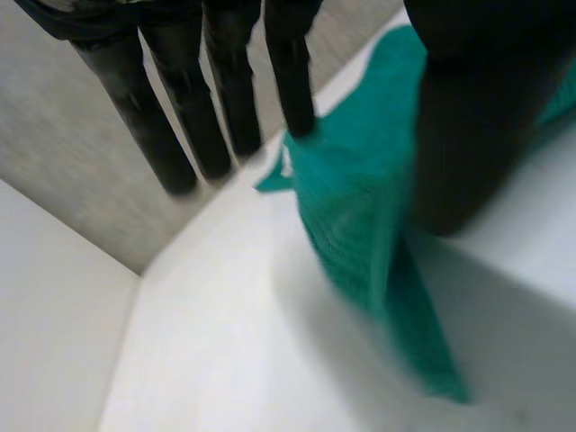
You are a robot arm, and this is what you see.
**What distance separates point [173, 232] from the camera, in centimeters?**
The camera is 67.2 cm from point [173, 232].

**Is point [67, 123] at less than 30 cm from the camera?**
no

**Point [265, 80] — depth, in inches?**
24.7 in.

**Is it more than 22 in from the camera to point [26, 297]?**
no

